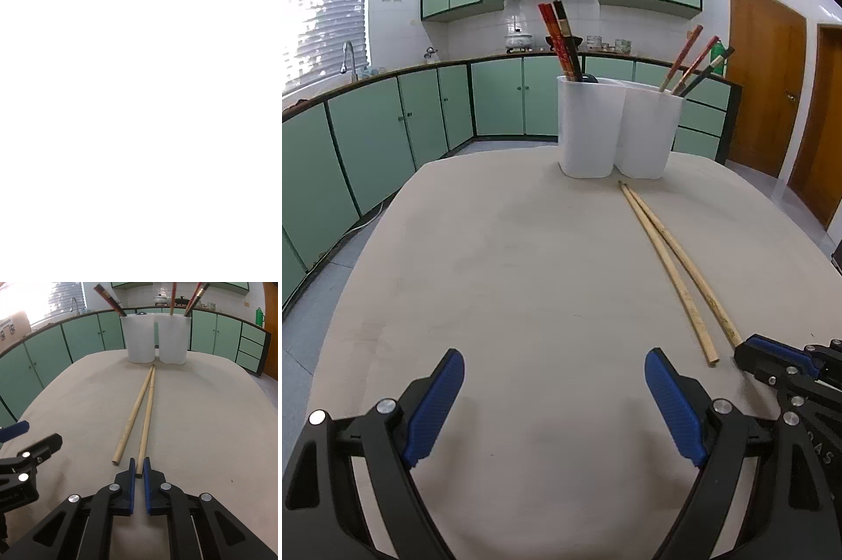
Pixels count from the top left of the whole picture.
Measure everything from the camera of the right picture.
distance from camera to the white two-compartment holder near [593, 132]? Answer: 26.4 cm
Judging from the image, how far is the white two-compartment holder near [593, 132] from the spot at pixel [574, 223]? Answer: 11.8 cm
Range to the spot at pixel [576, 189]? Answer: 28.8 cm
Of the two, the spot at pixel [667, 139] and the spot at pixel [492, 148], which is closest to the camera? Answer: the spot at pixel [667, 139]
